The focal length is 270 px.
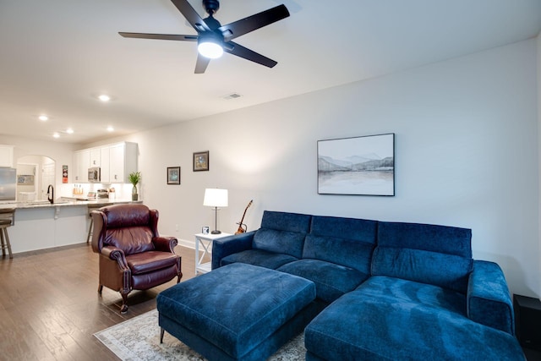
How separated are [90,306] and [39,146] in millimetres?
7102

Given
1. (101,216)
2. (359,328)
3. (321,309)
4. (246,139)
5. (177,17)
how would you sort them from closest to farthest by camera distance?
1. (359,328)
2. (177,17)
3. (321,309)
4. (101,216)
5. (246,139)

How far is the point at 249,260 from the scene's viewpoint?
2.98 meters

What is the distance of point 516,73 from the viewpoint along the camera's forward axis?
243 cm

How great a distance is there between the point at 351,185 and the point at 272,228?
45.4 inches

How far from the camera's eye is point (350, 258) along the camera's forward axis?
2.75m

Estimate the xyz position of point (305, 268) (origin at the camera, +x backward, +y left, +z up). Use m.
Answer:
(-2.63, -0.35, -0.87)

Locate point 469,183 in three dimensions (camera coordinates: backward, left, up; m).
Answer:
(-2.62, -1.96, -0.03)

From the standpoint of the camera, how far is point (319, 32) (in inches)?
88.7

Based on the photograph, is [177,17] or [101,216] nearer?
[177,17]

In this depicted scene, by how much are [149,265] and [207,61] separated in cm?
221

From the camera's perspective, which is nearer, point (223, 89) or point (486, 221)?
point (486, 221)

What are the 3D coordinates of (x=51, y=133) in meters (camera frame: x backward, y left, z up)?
(-6.68, 5.49, 1.19)

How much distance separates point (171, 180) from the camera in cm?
568

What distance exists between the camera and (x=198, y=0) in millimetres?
1872

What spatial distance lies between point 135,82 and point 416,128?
3.38m

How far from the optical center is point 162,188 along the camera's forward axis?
589 centimetres

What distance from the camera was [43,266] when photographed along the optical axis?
162 inches

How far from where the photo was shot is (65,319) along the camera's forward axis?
253 centimetres

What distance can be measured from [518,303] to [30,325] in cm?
416

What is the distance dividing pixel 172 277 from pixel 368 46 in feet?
10.7

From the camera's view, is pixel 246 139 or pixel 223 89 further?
pixel 246 139

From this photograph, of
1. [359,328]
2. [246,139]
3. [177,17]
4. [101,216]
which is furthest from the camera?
[246,139]
